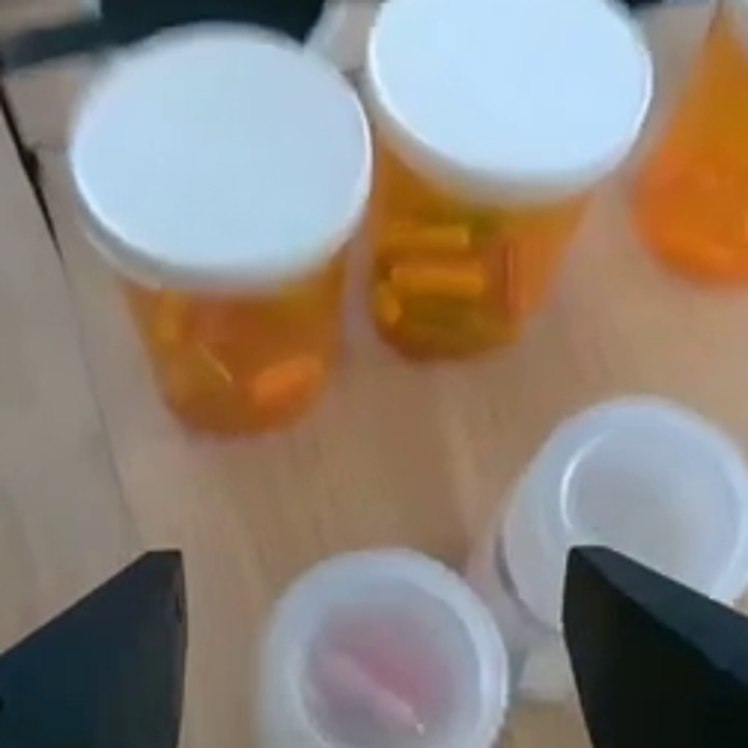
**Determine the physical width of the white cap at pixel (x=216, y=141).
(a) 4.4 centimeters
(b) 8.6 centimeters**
a

